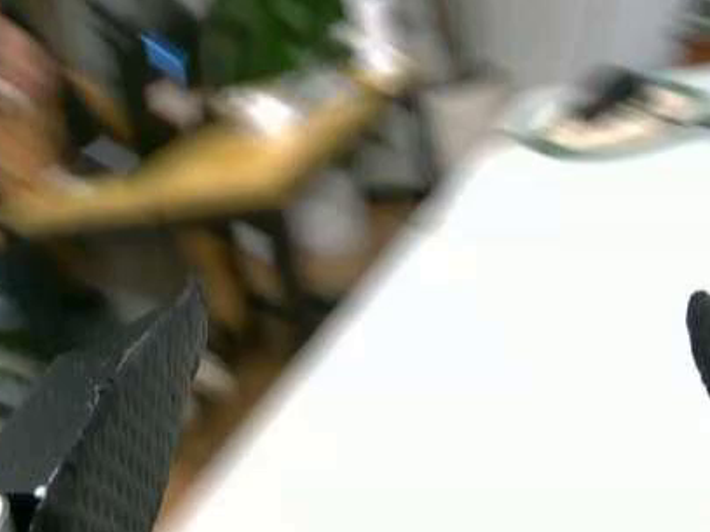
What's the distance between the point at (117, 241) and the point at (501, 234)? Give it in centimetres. approx 155.9 cm
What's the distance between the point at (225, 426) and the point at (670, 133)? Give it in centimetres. approx 159.3 cm
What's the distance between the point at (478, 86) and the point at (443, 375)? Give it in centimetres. approx 205.3 cm
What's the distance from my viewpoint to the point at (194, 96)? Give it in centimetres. Close to 166.6 cm.
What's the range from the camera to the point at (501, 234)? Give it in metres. The depth is 0.527 m.
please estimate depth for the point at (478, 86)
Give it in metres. 2.308 m or so.
